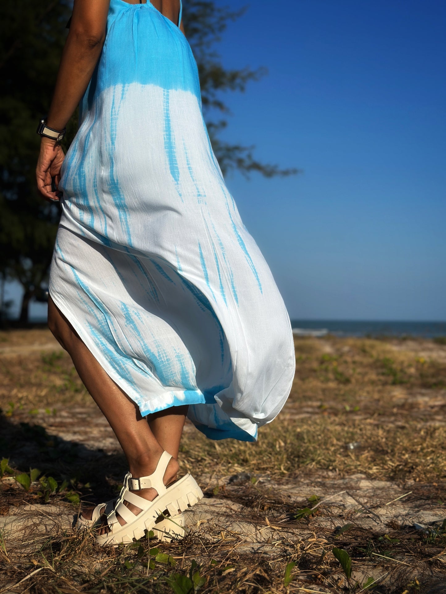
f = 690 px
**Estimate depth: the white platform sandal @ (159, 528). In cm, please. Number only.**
153.8

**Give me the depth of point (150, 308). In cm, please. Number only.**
164.0

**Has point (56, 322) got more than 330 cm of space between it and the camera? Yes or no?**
no

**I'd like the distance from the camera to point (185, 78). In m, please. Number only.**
1.591

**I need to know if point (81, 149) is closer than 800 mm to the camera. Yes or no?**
no

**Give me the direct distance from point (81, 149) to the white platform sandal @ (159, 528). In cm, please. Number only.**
87.5

